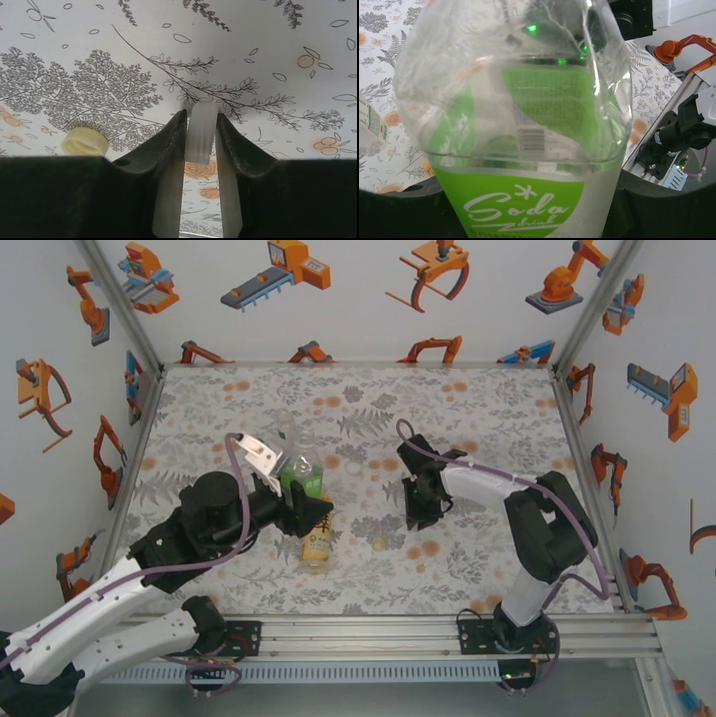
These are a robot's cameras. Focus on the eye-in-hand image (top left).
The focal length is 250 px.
Operator: How far is the pale yellow plastic cap near (84,140) from my fingertips, in m?
Robot: Around 0.085 meters, I'd say.
Operator: How close are the fingertips to the small round white plastic cap near (202,135), distance-wise, in m?
Robot: roughly 0.015 meters
